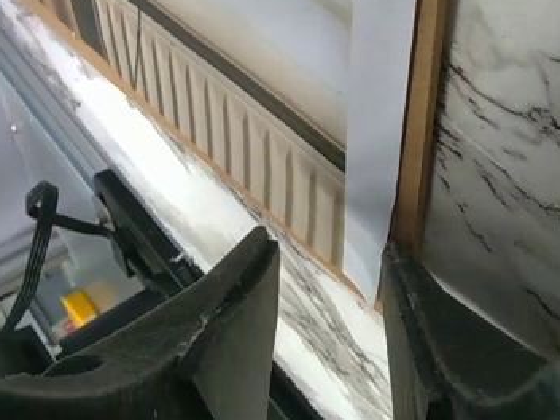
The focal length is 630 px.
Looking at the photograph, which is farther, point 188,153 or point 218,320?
point 188,153

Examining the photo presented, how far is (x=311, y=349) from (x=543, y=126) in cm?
15.9

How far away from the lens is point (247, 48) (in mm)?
160

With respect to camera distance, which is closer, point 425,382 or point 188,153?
point 425,382

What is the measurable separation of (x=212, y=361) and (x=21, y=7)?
0.315 metres

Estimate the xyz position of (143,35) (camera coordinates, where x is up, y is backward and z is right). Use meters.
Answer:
(0.058, -0.212, -0.045)

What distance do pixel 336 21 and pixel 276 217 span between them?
8.3 centimetres

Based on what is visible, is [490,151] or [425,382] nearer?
[425,382]

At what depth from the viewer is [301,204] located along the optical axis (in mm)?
178

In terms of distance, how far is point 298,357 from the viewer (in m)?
0.256

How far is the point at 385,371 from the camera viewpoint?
0.196 meters

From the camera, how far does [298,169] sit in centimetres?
16.9

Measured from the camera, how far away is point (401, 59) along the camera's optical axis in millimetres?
114

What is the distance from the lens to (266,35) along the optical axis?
0.150 m

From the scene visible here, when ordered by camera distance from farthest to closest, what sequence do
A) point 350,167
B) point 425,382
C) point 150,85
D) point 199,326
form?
point 150,85 → point 350,167 → point 199,326 → point 425,382

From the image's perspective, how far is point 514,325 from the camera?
0.131 m

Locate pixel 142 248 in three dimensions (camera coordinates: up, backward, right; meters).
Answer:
(-0.021, -0.352, -0.074)

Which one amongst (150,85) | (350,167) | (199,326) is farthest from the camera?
(150,85)

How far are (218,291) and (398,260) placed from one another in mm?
37

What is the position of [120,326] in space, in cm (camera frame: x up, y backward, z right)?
(-5.7, -32.0, -7.7)

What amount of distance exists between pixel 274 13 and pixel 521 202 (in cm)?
7.1

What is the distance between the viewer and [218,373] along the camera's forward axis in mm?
95
